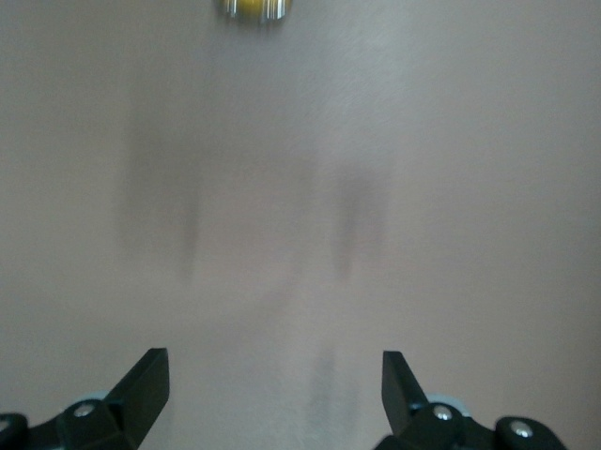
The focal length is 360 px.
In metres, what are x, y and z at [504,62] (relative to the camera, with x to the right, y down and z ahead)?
(0.124, -0.101, 0.221)

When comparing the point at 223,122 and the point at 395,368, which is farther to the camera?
the point at 223,122

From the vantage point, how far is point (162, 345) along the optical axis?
207mm

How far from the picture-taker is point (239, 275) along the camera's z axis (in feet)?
0.691

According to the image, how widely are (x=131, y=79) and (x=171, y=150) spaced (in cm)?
4.7

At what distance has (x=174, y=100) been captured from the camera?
20.8 cm

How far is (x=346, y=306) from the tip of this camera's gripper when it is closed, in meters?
0.064

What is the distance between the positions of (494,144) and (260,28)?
157mm

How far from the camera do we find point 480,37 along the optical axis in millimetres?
220

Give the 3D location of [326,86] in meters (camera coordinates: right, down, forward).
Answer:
(0.014, -0.083, 0.214)

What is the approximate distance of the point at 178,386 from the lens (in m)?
0.208

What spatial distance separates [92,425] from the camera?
100 millimetres

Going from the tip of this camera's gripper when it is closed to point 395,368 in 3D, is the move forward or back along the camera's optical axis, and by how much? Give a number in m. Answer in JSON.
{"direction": "back", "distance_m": 0.034}

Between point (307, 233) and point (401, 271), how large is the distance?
0.061 metres

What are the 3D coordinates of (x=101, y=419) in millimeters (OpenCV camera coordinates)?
(-57, 55, 102)

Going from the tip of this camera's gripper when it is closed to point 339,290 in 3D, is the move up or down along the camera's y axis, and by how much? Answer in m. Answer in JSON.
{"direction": "up", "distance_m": 0.022}

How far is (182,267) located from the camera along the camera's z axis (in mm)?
208

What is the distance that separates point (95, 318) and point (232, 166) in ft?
0.382

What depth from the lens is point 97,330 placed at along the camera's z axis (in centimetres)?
20.5

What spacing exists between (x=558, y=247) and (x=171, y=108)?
248mm

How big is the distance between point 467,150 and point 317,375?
16.2 centimetres

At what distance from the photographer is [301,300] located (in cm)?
21.3

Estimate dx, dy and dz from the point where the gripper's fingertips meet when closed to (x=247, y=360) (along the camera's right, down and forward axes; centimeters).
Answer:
(-2.1, 1.8, 4.7)

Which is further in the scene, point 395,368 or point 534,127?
point 534,127
